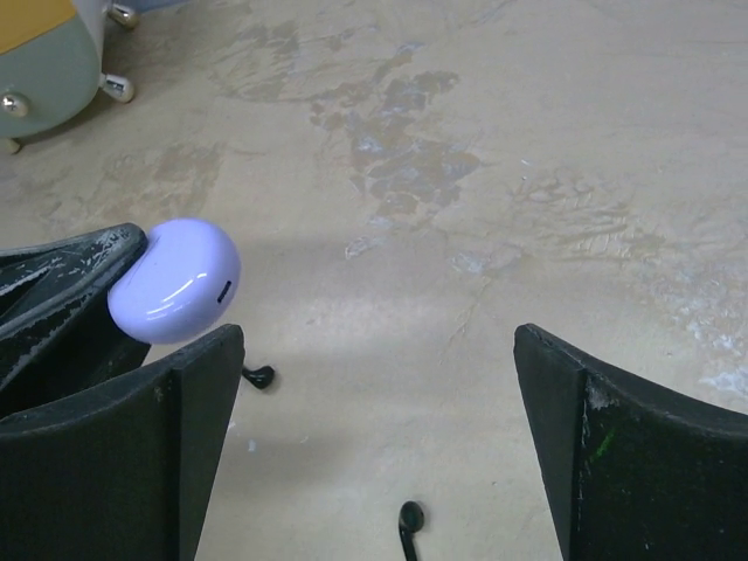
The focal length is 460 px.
Looking down the gripper's axis, how far ahead of the tips is the pale lavender dome-shaped disc in centimeters? Return JSON.
=> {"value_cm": 1.6}
How far are you from the tiny black stemmed earbud at (x=411, y=520)? Measure from the fingertips. In centimeters, please. Return JSON.
=> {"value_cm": 14.4}
Do I correct left or right to get aligned with the pale lavender dome-shaped disc? Return JSON.
=> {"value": "left"}
